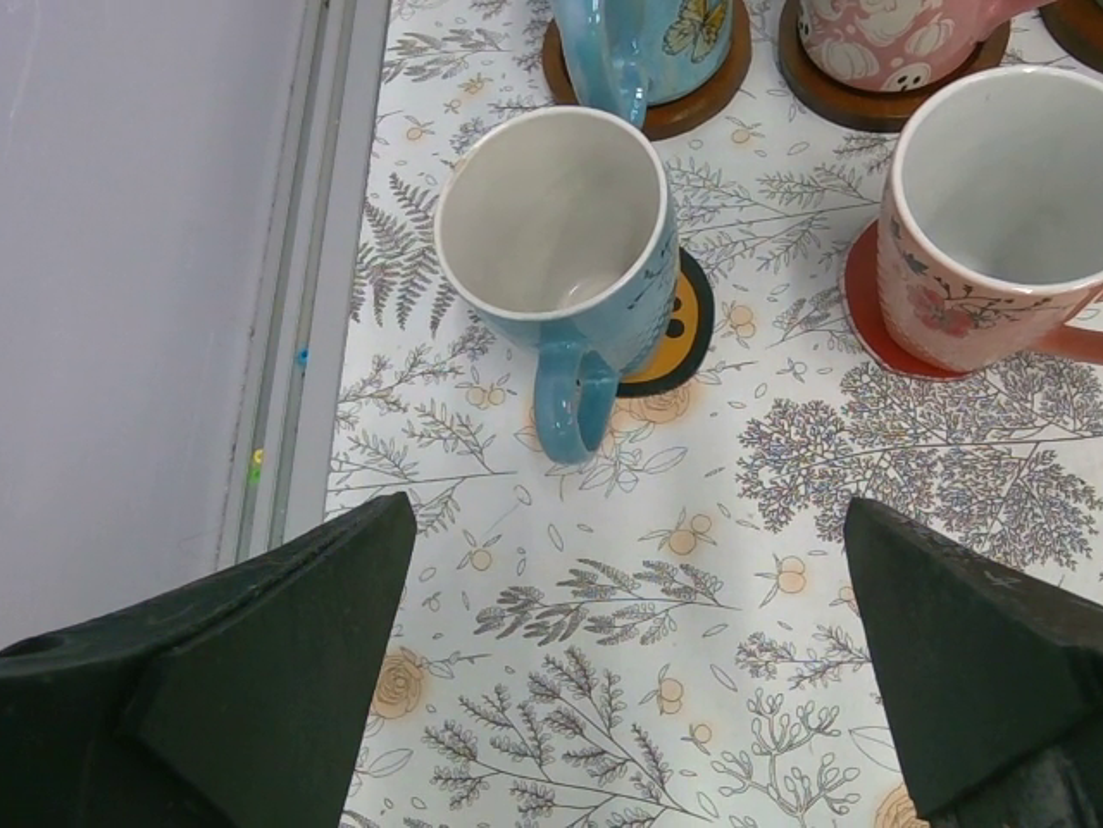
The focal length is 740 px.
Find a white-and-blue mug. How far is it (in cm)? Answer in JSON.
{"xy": [554, 216], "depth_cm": 30.9}
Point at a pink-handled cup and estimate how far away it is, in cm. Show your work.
Location: (1031, 185)
Endpoints: (1048, 67), (1053, 351)
Size in the image = sqrt((1053 - 1048)^2 + (351 - 67)^2) = 284 px
True size: about 10.5 cm
Distance = focal length * true size / size in the image = 740 * 10.5 / 284 = 27.4 cm
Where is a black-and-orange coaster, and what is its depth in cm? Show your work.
Location: (671, 370)
Endpoints: (650, 396), (705, 273)
Size in the image = sqrt((705 - 650)^2 + (396 - 273)^2) = 135 px
True size: about 6.5 cm
Distance = focal length * true size / size in the image = 740 * 6.5 / 135 = 35.6 cm
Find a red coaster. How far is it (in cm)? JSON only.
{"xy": [859, 283], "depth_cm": 33.5}
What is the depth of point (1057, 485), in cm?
29.8
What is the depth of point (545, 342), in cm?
25.5
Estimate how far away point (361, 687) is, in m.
0.12
